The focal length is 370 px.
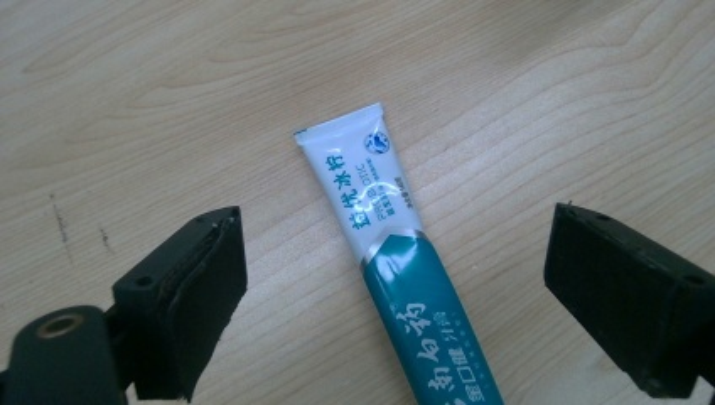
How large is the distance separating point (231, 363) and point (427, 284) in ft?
0.336

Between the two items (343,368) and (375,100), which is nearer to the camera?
(343,368)

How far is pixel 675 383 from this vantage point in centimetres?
6.7

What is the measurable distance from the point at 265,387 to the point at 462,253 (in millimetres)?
113

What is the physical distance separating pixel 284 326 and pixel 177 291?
12.0cm

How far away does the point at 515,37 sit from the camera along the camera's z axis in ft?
0.631

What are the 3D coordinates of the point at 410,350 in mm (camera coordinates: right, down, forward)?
(22, 60, 150)

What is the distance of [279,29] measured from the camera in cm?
20.7

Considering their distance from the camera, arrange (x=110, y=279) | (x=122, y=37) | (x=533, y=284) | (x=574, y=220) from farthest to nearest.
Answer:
(x=122, y=37) → (x=110, y=279) → (x=533, y=284) → (x=574, y=220)

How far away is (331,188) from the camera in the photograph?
0.564 feet

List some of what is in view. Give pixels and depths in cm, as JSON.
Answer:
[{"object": "toothpaste tube", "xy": [397, 260], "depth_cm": 15.9}]

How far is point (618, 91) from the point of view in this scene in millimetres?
182

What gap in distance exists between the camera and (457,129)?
0.187 m

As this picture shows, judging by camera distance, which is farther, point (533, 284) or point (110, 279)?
point (110, 279)

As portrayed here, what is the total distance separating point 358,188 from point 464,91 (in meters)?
0.078

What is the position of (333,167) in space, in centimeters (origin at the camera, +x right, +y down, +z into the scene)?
(-1.2, -1.7, 17.4)

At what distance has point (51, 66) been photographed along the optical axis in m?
0.217

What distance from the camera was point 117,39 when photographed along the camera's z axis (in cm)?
21.6
